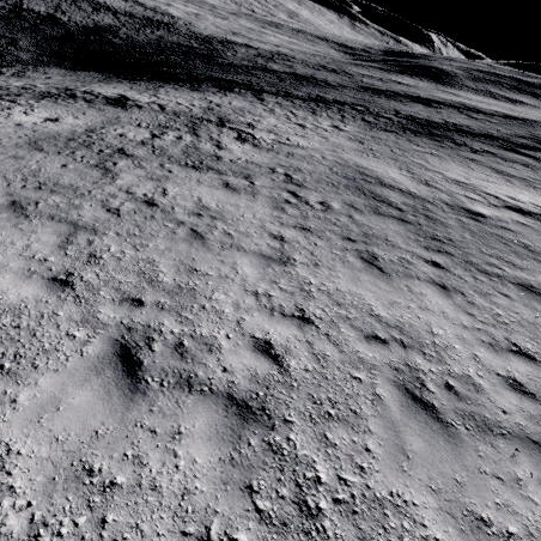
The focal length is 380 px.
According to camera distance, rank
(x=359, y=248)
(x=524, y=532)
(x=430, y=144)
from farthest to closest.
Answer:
(x=430, y=144), (x=359, y=248), (x=524, y=532)

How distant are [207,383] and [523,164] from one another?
1097 inches

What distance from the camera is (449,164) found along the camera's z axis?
22086 mm

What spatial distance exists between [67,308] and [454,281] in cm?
803

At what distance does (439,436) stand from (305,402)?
71.1 inches

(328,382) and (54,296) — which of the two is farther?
(54,296)

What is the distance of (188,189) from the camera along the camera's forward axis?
1190 cm

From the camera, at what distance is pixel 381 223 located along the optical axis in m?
11.7

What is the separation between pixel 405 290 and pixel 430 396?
3.04 metres

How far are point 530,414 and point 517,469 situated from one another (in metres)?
1.18

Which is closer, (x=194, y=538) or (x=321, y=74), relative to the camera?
(x=194, y=538)

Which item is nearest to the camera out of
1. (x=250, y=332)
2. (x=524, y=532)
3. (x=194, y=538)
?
(x=194, y=538)

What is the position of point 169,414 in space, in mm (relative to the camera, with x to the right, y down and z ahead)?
(-1181, 1691, 4903)

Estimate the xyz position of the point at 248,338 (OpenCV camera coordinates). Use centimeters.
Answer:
(-32, 104, 625)

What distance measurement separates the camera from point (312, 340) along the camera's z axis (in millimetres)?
6407

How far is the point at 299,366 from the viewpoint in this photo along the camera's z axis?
230 inches

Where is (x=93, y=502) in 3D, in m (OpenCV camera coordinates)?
(-1.63, 2.14, 3.99)

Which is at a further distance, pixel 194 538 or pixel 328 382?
pixel 328 382

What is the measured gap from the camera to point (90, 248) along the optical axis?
8010mm

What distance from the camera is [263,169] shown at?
50.2 ft

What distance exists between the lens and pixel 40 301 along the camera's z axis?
20.9 ft

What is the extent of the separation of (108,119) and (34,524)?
2049 centimetres

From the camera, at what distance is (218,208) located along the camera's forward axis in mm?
10854
